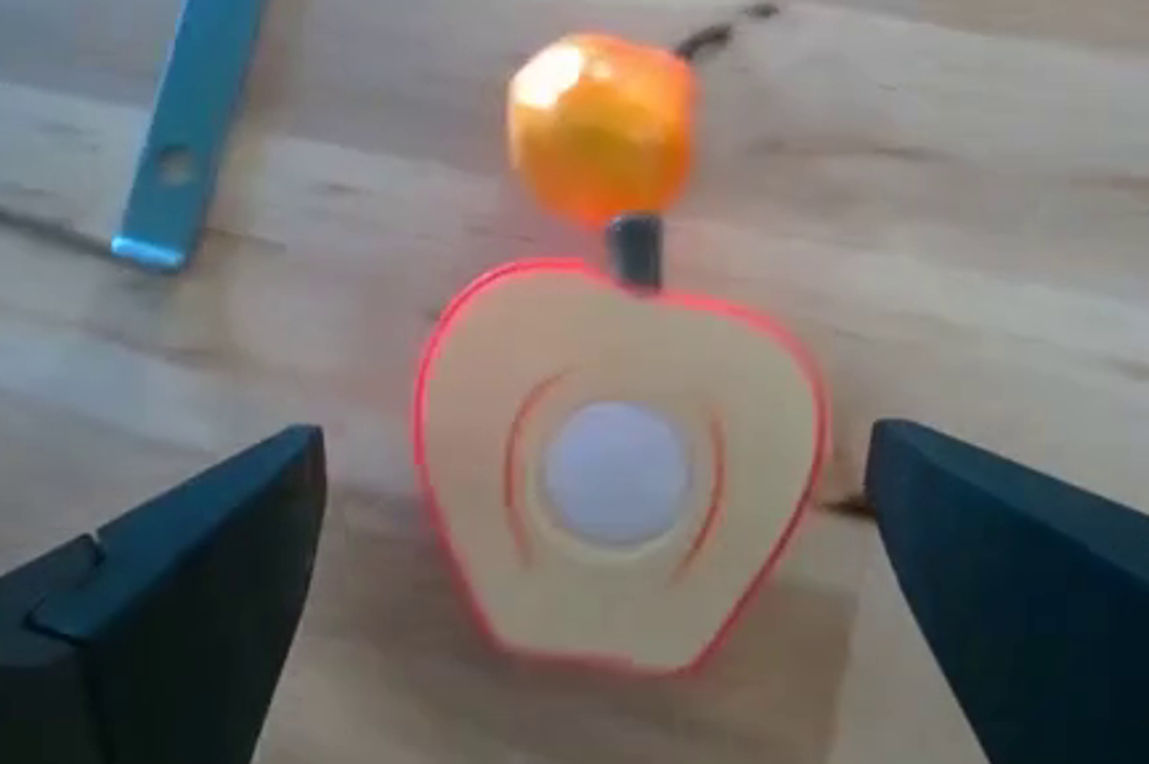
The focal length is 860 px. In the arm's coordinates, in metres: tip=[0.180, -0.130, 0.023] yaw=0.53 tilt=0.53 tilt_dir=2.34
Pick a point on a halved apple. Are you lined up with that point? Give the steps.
Halved apple: at (622, 470)
Going straight down, the gripper lands at: (618, 450)
Gap right in the image: about -0.001 m
Gap up in the image: about -0.003 m
Image right, in the arm's axes = (cos(yaw), sin(yaw)) = (cos(0.53), sin(0.53)) = (0.863, 0.506)
Image up, in the arm's axes = (-sin(yaw), cos(yaw)) = (-0.506, 0.863)
Move = gap right * image right + gap up * image up = -0.001 * (0.863, 0.506) + (-0.003) * (-0.506, 0.863) = (0.001, -0.003) m
Target = tip + move = (0.180, -0.130) + (0.001, -0.003) = (0.181, -0.133) m
Length of the move = sqrt(0.001^2 + (-0.003)^2) = 0.003 m
Lined up (within 0.02 m)? 0.003 < 0.02, so yes
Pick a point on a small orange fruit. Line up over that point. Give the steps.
Small orange fruit: at (601, 126)
Going straight down, the gripper lands at: (618, 450)
Gap right in the image: about -0.002 m
Gap up in the image: about 0.048 m
Image right, in the arm's axes = (cos(yaw), sin(yaw)) = (cos(0.53), sin(0.53)) = (0.863, 0.506)
Image up, in the arm's axes = (-sin(yaw), cos(yaw)) = (-0.506, 0.863)
Move = gap right * image right + gap up * image up = -0.002 * (0.863, 0.506) + 0.048 * (-0.506, 0.863) = (-0.026, 0.040) m
Target = tip + move = (0.180, -0.130) + (-0.026, 0.040) = (0.154, -0.090) m
Length of the move = sqrt((-0.026)^2 + 0.040^2) = 0.048 m
Already lined up (within 0.02 m)? 0.048 >= 0.02, so no
